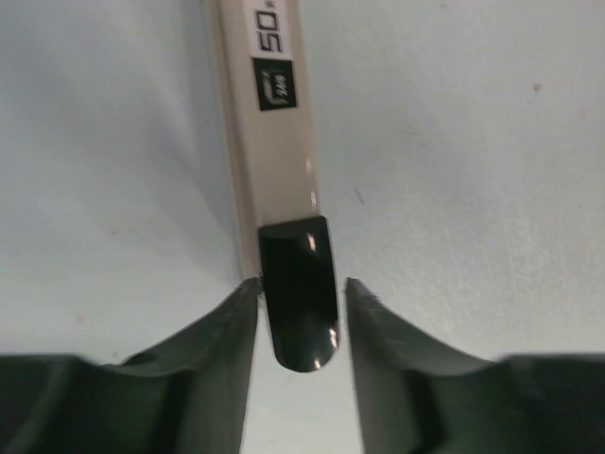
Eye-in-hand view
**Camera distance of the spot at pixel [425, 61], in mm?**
155

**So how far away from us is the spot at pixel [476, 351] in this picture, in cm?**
24.9

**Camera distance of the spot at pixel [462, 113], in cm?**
17.0

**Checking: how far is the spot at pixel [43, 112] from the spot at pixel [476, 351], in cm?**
27.5

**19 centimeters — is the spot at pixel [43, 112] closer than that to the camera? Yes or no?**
Yes.

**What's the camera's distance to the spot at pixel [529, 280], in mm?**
231

